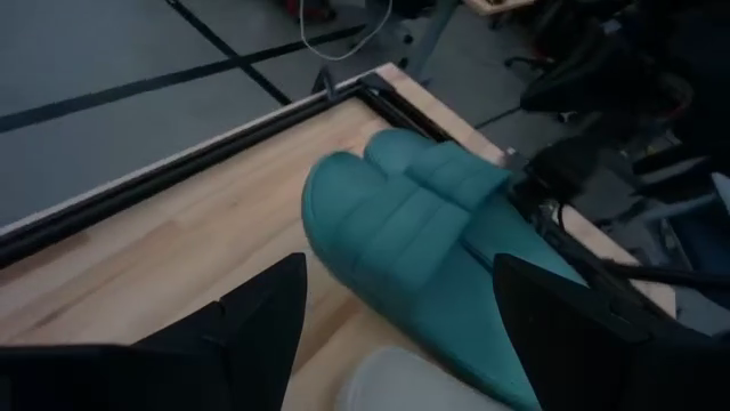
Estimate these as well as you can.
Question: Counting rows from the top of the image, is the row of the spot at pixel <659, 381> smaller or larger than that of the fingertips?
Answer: larger

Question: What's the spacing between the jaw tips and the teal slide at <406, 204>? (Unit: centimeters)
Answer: 18.2 cm

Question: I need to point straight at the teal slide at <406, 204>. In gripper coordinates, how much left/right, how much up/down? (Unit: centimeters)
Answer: 2.0 cm right / 4.0 cm down

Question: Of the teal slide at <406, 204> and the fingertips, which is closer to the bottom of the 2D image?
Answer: the fingertips

